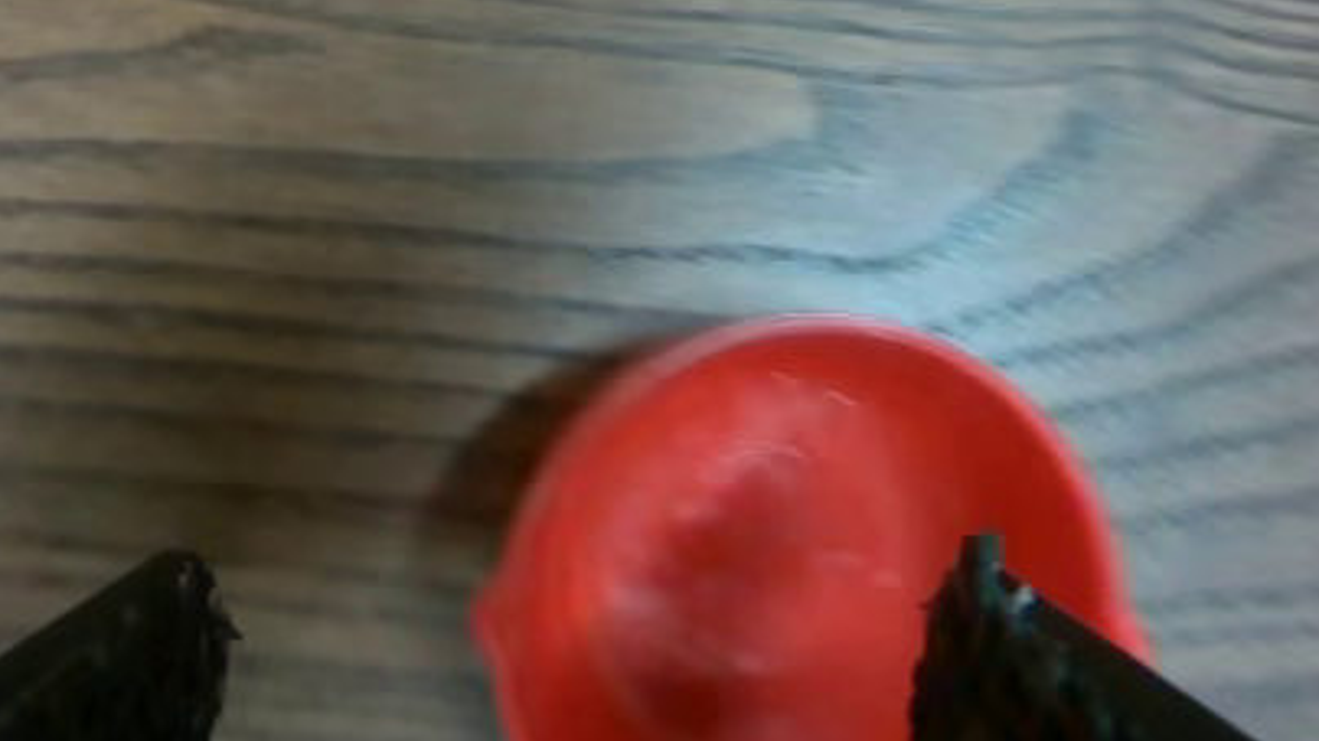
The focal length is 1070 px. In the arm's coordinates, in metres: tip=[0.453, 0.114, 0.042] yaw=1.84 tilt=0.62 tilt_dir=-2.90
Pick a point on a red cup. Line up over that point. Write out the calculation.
Red cup: pixel (801, 530)
Going straight down, the gripper lands at: (578, 561)
Gap right in the image ≈ 0.028 m
Gap up in the image ≈ 0.004 m
Image right, in the arm's axes = (cos(yaw), sin(yaw)) = (cos(1.84), sin(1.84)) = (-0.266, 0.964)
Image up, in the arm's axes = (-sin(yaw), cos(yaw)) = (-0.964, -0.266)
Move = gap right × image right + gap up × image up = 0.028 × (-0.266, 0.964) + 0.004 × (-0.964, -0.266) = (-0.011, 0.026) m
New position = tip + move = (0.453, 0.114) + (-0.011, 0.026) = (0.442, 0.140) m
Length of the move = √((-0.011)² + 0.026²) = 0.028 m
Already lined up (within 0.02 m)? 0.028 ≥ 0.02, so no
